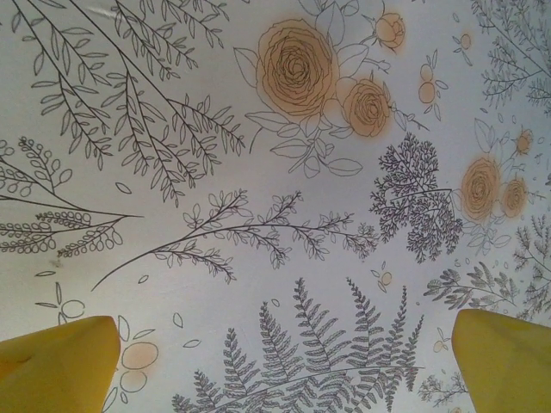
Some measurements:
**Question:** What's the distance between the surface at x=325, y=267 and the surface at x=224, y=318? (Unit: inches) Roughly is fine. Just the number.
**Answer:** 2

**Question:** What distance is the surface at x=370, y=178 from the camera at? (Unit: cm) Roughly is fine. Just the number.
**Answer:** 17

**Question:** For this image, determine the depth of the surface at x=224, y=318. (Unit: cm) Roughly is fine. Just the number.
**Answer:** 14

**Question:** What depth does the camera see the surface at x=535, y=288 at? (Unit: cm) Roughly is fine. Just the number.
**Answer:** 27

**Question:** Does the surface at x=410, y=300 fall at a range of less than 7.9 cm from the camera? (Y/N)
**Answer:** N.

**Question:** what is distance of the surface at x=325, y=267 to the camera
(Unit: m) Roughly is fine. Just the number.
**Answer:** 0.16

